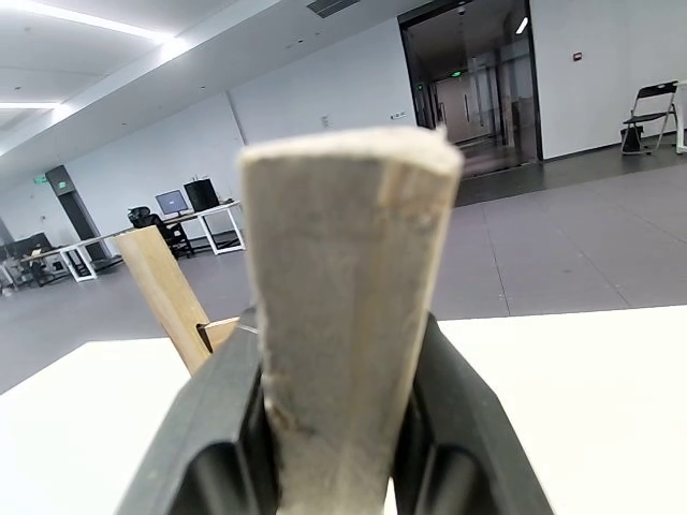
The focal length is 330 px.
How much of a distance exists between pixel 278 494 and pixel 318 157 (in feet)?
0.218

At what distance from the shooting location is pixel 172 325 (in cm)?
24.4

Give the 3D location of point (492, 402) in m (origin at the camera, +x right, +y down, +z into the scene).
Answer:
(0.028, 0.024, 0.061)

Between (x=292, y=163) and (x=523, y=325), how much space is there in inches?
14.59

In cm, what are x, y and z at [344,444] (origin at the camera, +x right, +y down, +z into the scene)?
(0.0, 3.2, 6.2)

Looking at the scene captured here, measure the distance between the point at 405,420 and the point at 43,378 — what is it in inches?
29.32

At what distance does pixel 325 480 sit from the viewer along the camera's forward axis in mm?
65

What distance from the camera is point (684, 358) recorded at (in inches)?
10.26

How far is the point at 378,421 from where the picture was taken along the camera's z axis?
0.060m

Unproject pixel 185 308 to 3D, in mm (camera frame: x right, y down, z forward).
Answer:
(-119, 25, 246)

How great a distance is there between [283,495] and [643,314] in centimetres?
39.5

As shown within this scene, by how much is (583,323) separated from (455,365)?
0.345 m

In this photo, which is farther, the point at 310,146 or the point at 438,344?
the point at 438,344

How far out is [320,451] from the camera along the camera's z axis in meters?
0.063

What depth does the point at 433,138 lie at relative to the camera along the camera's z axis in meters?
0.054

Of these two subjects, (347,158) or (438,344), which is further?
(438,344)

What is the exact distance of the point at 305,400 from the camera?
0.060 meters

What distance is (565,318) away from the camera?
0.345 metres

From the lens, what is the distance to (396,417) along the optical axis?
2.37 inches
